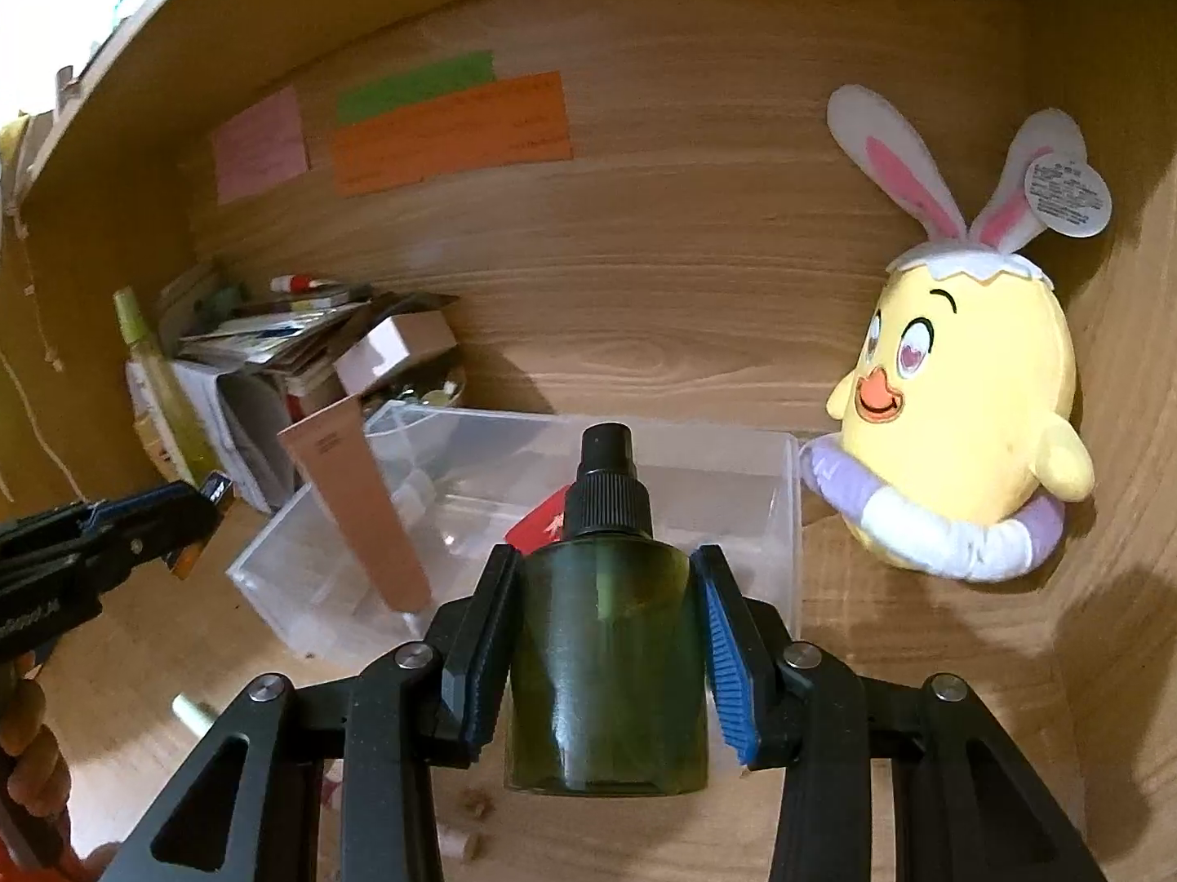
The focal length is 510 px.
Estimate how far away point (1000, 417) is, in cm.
17.1
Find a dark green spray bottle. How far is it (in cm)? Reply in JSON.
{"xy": [609, 666], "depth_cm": 8.3}
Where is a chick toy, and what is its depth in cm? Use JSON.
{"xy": [958, 452], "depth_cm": 18.5}
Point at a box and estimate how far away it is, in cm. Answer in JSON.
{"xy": [400, 342], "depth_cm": 33.6}
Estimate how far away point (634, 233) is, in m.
0.32
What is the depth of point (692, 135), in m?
0.28
